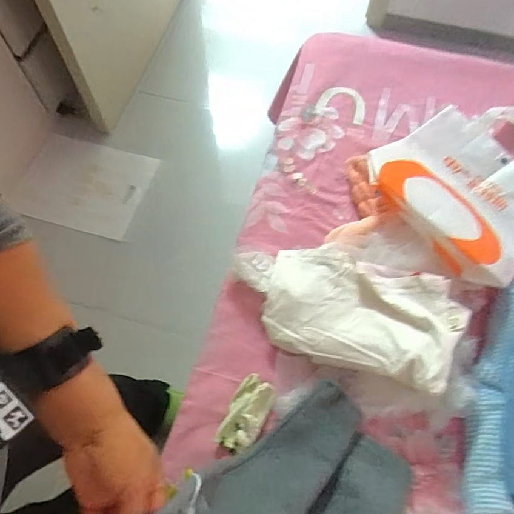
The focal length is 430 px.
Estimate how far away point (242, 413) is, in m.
0.634
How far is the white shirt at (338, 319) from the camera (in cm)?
68.2
